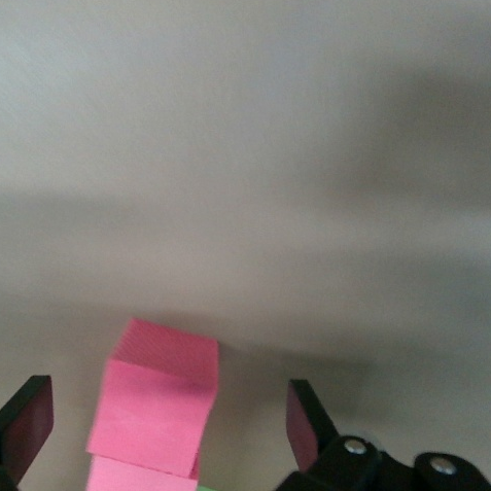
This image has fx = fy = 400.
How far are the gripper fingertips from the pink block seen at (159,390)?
The pink block seen at (159,390) is 49 mm away.
